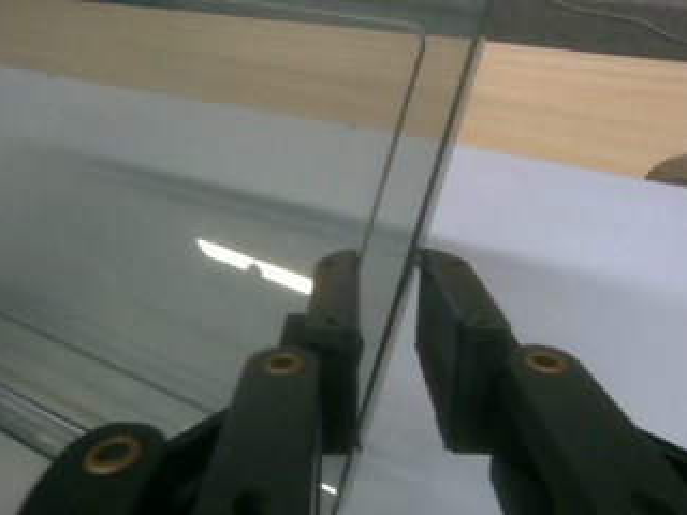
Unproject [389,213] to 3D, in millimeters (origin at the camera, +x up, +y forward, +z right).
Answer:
(18, 187, 18)

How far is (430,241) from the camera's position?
17.9cm

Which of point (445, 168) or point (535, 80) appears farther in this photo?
point (535, 80)

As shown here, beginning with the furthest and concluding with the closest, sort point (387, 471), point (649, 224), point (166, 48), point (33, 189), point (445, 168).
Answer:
point (166, 48)
point (33, 189)
point (445, 168)
point (649, 224)
point (387, 471)

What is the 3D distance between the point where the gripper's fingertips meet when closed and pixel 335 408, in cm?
3.9

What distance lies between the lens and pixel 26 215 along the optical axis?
220 mm

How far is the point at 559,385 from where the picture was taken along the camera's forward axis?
0.213ft

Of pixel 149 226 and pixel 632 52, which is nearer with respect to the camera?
pixel 149 226

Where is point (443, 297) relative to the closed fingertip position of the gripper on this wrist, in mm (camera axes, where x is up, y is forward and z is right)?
(-1, -27, 8)

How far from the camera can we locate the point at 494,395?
7.4 cm

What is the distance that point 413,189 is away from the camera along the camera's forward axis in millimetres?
191

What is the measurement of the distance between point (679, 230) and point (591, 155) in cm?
6.0

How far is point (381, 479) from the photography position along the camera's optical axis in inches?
5.53

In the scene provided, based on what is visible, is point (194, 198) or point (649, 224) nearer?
point (649, 224)

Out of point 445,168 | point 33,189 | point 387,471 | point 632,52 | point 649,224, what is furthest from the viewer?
point 632,52

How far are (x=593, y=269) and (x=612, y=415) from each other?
0.389ft

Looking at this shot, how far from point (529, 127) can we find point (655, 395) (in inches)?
5.37

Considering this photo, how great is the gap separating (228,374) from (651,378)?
0.449ft

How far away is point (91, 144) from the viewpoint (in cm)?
23.9

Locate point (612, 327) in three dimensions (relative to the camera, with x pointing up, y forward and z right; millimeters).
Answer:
(-23, 152, 89)

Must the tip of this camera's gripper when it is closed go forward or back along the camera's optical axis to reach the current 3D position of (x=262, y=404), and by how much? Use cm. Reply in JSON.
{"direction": "back", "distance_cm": 5.0}

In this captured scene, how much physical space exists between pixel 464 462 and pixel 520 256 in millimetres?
75

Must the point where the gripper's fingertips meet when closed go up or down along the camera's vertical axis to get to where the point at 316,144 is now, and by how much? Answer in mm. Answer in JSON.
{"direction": "up", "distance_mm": 58}

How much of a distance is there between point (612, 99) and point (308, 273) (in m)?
0.175

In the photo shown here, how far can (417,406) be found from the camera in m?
0.149

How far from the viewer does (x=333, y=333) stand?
0.078 metres

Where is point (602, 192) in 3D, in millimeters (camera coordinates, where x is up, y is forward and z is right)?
(25, 178, 99)
